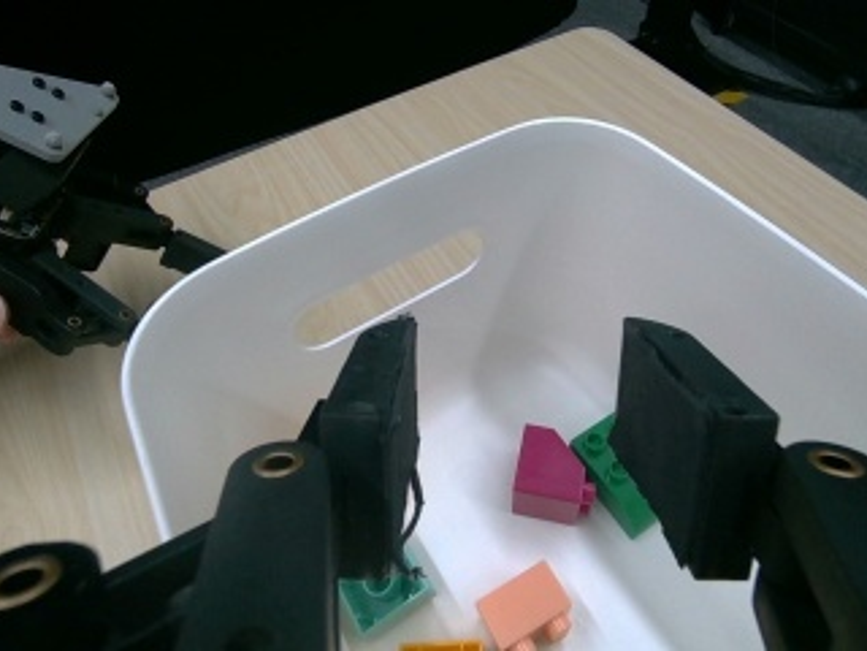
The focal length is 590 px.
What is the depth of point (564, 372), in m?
0.303
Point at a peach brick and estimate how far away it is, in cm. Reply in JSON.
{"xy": [524, 606], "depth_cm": 21.9}
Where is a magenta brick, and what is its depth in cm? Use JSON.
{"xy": [548, 476], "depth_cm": 25.0}
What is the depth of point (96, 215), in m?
0.294
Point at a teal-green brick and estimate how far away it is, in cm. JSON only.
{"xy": [377, 598], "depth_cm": 23.9}
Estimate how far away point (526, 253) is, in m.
0.255
